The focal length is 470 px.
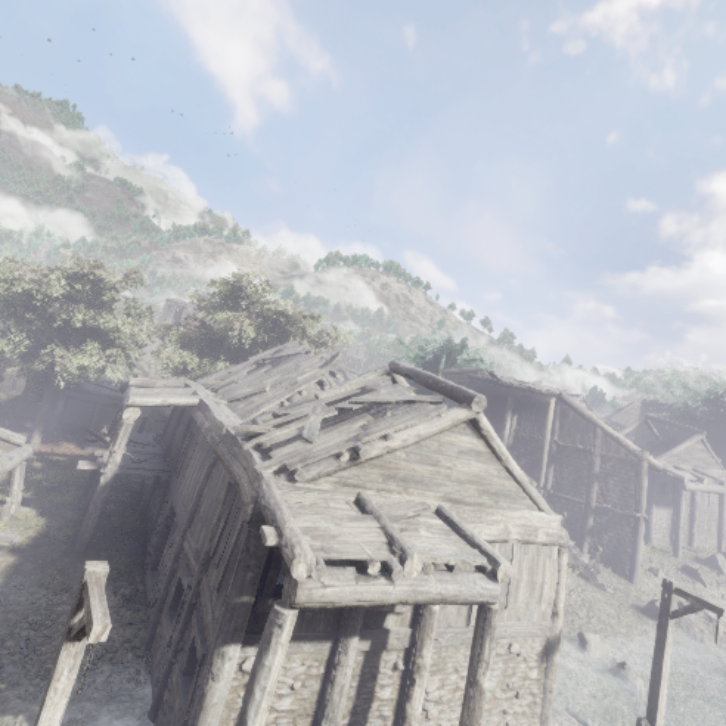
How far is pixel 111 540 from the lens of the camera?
17779 mm

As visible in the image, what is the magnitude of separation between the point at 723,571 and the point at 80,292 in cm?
4175

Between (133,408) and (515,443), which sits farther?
(515,443)

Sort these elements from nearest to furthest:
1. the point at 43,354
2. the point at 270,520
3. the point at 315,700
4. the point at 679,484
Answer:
the point at 270,520, the point at 315,700, the point at 43,354, the point at 679,484

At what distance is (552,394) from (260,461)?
20807 mm

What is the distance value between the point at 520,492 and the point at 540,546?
71.5 inches

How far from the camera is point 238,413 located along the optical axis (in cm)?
1709

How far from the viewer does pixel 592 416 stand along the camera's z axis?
91.9ft

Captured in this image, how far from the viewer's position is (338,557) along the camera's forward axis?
8.37m

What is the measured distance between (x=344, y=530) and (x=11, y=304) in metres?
24.9

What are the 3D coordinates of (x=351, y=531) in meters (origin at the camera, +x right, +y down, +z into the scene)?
(-0.20, 3.18, 9.24)

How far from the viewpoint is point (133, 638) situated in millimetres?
14811

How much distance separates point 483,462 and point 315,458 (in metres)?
4.67

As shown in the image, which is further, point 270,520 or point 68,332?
point 68,332

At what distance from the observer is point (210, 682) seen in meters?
9.23

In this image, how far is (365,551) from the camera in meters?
8.83

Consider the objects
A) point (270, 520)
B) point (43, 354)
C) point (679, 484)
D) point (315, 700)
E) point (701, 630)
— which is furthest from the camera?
point (679, 484)

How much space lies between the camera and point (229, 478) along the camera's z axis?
11.9m

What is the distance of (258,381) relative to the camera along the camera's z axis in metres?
19.9

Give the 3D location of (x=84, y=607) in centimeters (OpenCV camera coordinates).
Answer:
(-353, 309, 637)

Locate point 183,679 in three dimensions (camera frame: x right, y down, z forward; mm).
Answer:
(-3751, 6617, 10599)

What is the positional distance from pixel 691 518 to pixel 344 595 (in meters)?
37.0

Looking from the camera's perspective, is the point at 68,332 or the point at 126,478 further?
the point at 68,332
